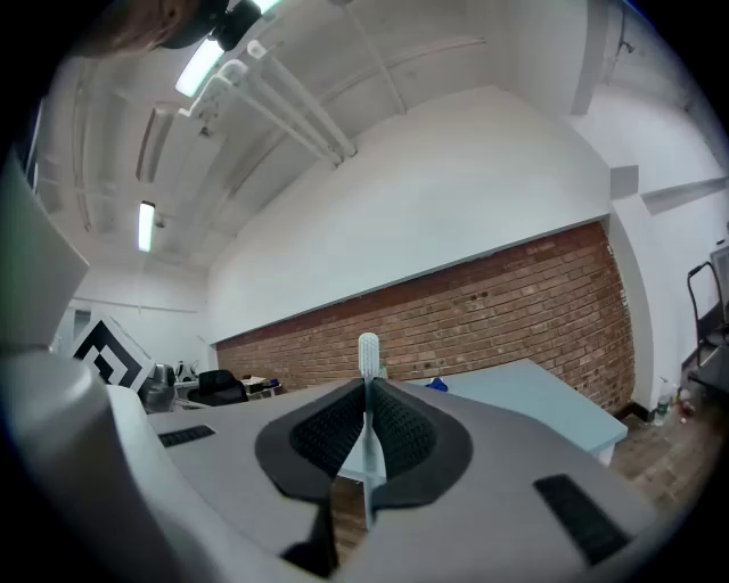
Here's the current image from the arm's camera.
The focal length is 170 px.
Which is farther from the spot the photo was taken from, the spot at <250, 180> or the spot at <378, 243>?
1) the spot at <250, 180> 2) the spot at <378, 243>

1)

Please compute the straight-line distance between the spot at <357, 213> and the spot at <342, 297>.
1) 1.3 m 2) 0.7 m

2)

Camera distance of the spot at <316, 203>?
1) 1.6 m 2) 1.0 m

1)

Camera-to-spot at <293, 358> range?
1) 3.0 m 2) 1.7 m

2)

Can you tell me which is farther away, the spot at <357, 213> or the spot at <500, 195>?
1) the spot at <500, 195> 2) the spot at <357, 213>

2)

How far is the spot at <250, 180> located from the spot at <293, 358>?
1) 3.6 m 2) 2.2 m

2)

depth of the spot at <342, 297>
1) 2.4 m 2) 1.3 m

2)

